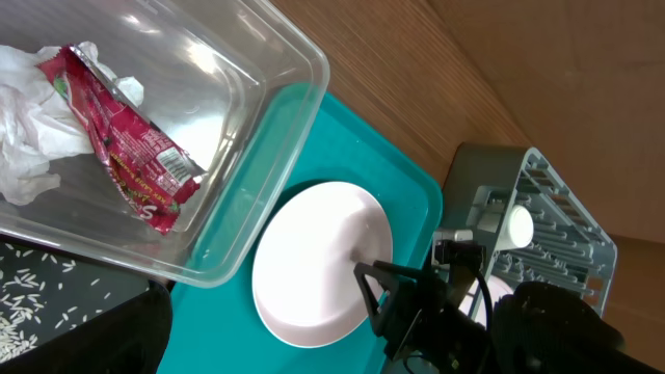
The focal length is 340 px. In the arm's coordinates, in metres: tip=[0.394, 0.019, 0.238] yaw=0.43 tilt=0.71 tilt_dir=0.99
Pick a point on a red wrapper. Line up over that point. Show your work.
Red wrapper: pixel (149, 164)
Where the gripper would land: (173, 205)
Error right in the picture ~ -0.017 m
Error up in the picture ~ 0.033 m
Picture right, in the arm's axes = (cos(yaw), sin(yaw)) = (cos(0.43), sin(0.43)) = (0.909, 0.417)
Picture up, in the arm's axes = (-sin(yaw), cos(yaw)) = (-0.417, 0.909)
Move = error right * picture right + error up * picture up = -0.017 * (0.909, 0.417) + 0.033 * (-0.417, 0.909) = (-0.029, 0.023) m
New position = tip + move = (0.394, 0.019) + (-0.029, 0.023) = (0.365, 0.042) m
Length of the move = sqrt((-0.029)**2 + 0.023**2) = 0.037 m
Already lined up (within 0.02 m)? 0.037 >= 0.02, so no
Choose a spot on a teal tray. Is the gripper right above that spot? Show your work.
Teal tray: pixel (222, 342)
Where the gripper would land: (173, 205)
Error right in the picture ~ 0.044 m
Error up in the picture ~ -0.144 m
Picture right, in the arm's axes = (cos(yaw), sin(yaw)) = (cos(0.43), sin(0.43)) = (0.909, 0.417)
Picture up, in the arm's axes = (-sin(yaw), cos(yaw)) = (-0.417, 0.909)
Move = error right * picture right + error up * picture up = 0.044 * (0.909, 0.417) + (-0.144) * (-0.417, 0.909) = (0.100, -0.113) m
New position = tip + move = (0.394, 0.019) + (0.100, -0.113) = (0.494, -0.094) m
Length of the move = sqrt(0.100**2 + (-0.113)**2) = 0.151 m
Lined up (within 0.02 m)? 0.151 >= 0.02, so no
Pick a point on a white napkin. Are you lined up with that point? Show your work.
White napkin: pixel (43, 131)
Where the gripper would land: (173, 205)
Error right in the picture ~ -0.078 m
Error up in the picture ~ 0.056 m
Picture right, in the arm's axes = (cos(yaw), sin(yaw)) = (cos(0.43), sin(0.43)) = (0.909, 0.417)
Picture up, in the arm's axes = (-sin(yaw), cos(yaw)) = (-0.417, 0.909)
Move = error right * picture right + error up * picture up = -0.078 * (0.909, 0.417) + 0.056 * (-0.417, 0.909) = (-0.094, 0.018) m
New position = tip + move = (0.394, 0.019) + (-0.094, 0.018) = (0.300, 0.037) m
Length of the move = sqrt((-0.094)**2 + 0.018**2) = 0.096 m
Lined up (within 0.02 m)? 0.096 >= 0.02, so no
